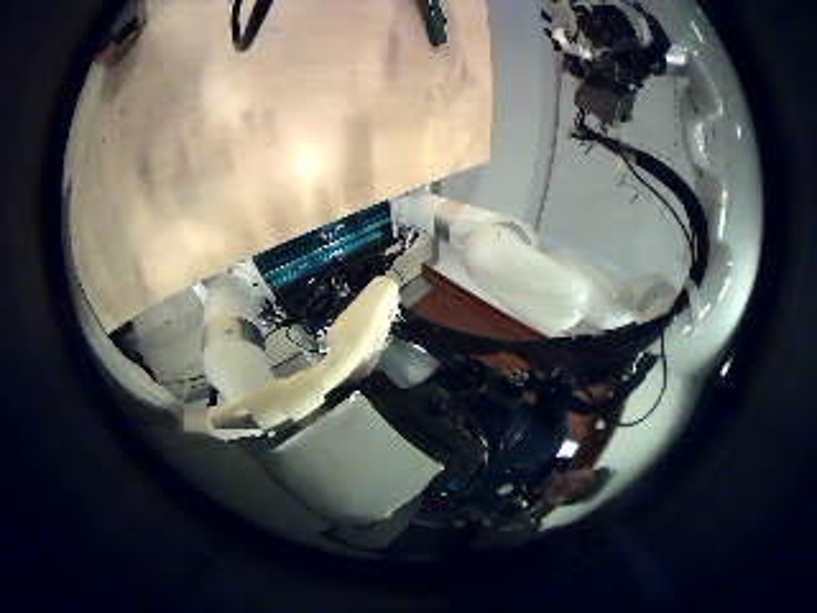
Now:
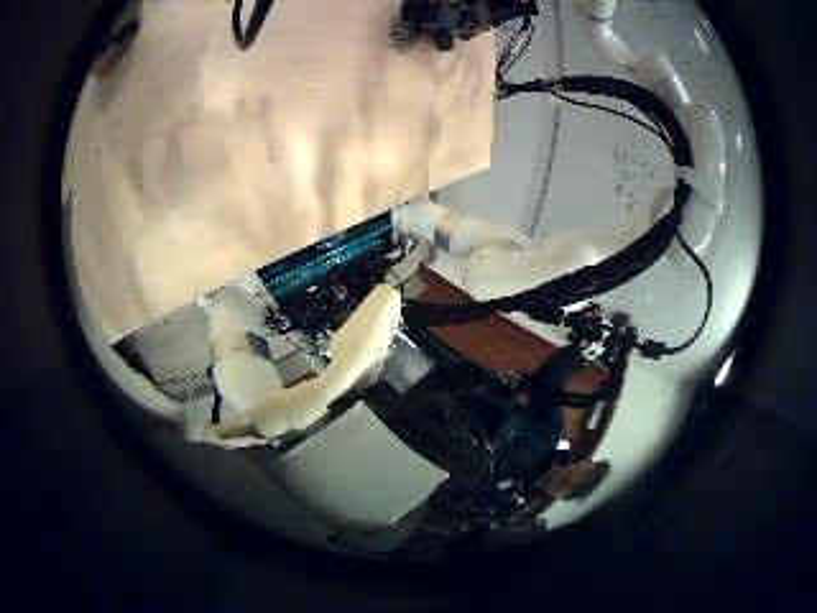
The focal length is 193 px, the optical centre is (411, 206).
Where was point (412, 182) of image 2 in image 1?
[412, 174]
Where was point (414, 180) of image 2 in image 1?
[414, 171]
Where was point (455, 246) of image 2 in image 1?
[455, 233]
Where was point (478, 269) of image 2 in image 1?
[480, 261]
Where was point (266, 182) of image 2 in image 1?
[267, 170]
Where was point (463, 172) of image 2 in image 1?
[463, 164]
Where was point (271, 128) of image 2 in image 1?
[273, 118]
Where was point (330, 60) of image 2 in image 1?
[330, 54]
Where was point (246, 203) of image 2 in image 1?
[246, 190]
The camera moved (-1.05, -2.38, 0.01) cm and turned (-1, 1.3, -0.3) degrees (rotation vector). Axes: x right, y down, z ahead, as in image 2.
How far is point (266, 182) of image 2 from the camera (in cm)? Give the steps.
Match in image 1: (267, 170)
Lens distortion: too large to triangulate
Estimated depth ≈ 22.9 cm
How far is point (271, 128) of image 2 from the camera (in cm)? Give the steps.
Match in image 1: (273, 118)
Lens distortion: too large to triangulate
Estimated depth ≈ 21.0 cm
